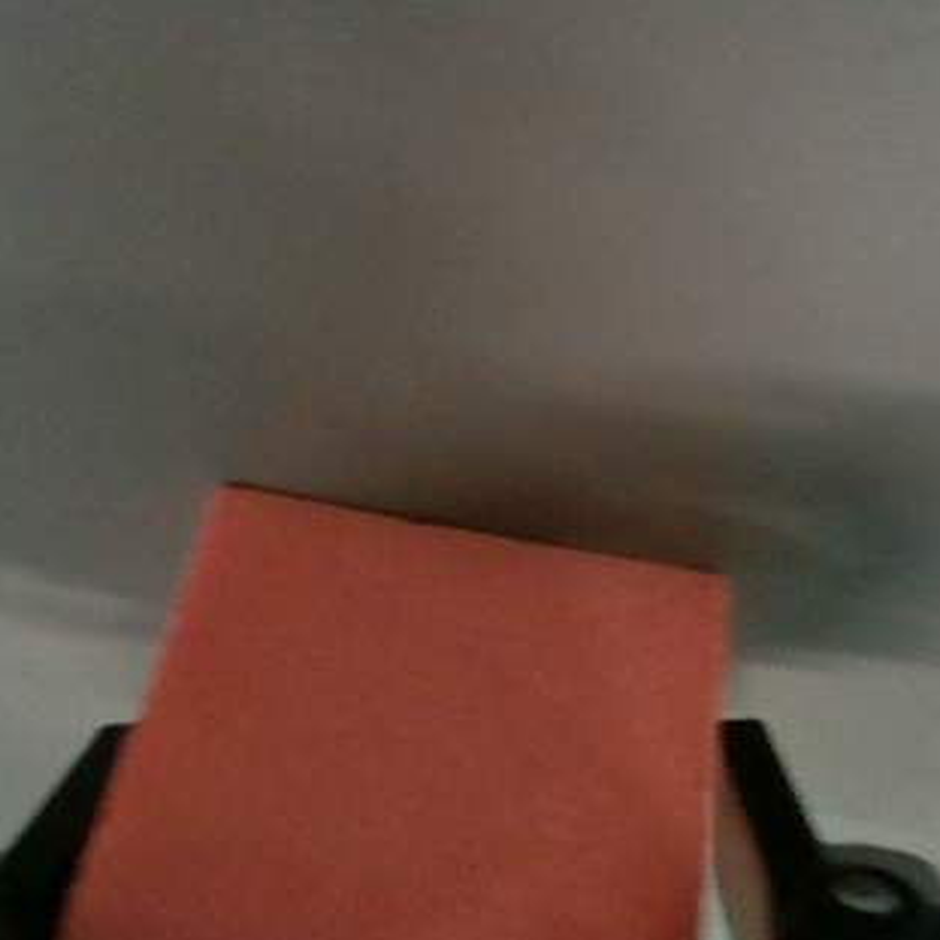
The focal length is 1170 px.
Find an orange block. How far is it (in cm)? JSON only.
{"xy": [400, 829], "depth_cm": 11.2}
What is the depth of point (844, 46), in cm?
8.6
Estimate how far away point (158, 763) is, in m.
0.12
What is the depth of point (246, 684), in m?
0.12
